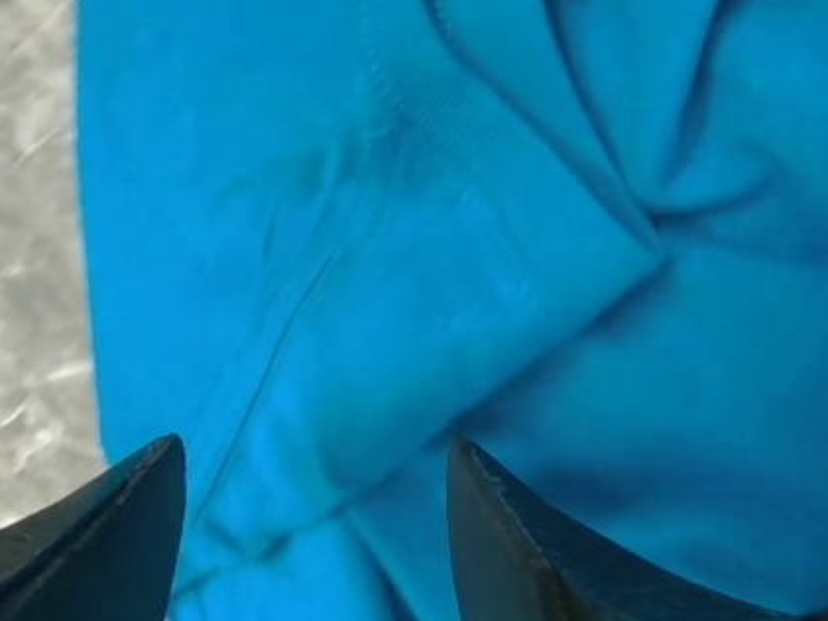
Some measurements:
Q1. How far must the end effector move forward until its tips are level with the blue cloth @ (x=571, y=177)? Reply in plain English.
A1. Roughly 0.033 m.

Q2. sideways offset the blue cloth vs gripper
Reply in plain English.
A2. Looks like 0.047 m right.

